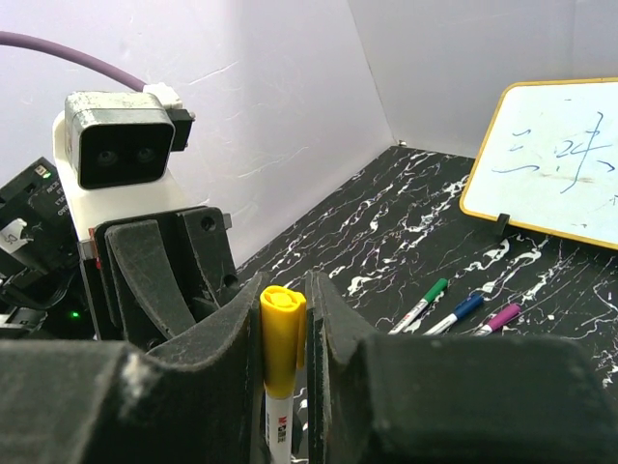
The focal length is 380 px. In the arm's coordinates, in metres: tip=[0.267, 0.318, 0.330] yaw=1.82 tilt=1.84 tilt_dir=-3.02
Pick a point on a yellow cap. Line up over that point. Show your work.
Yellow cap: pixel (282, 329)
Where the gripper would land: below the image
Offset right in the image: about 0.004 m
Offset up in the image: about -0.039 m (as if seen from straight overhead; perspective puts the point's pixel above the landing spot)
Image right, in the arm's axes = (cos(yaw), sin(yaw)) = (cos(1.82), sin(1.82)) = (-0.247, 0.969)
Image up, in the arm's axes = (-sin(yaw), cos(yaw)) = (-0.969, -0.247)
Move = offset right * image right + offset up * image up = 0.004 * (-0.247, 0.969) + (-0.039) * (-0.969, -0.247) = (0.037, 0.014) m
Goal = tip + move = (0.267, 0.318) + (0.037, 0.014) = (0.304, 0.332) m
Length of the move = sqrt(0.037^2 + 0.014^2) = 0.040 m
Lined up already (within 0.02 m)? 0.040 >= 0.02, so no
